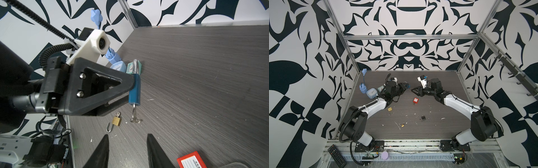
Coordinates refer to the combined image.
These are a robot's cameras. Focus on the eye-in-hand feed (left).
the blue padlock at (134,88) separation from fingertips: 5.0 centimeters
